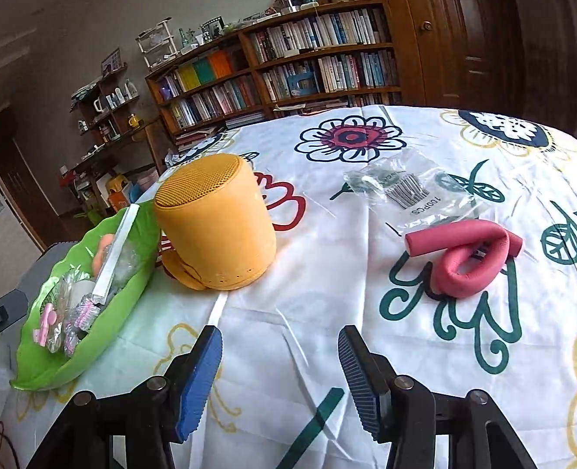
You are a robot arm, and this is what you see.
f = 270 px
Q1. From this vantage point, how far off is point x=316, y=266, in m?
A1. 0.188 m

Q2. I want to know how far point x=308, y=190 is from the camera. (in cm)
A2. 26.1 cm

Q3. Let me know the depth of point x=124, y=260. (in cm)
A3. 21.7 cm

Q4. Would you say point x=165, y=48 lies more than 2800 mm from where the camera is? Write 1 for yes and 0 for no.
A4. 0

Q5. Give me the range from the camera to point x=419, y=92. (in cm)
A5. 128.5 cm

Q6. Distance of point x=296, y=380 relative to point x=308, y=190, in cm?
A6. 18.0 cm

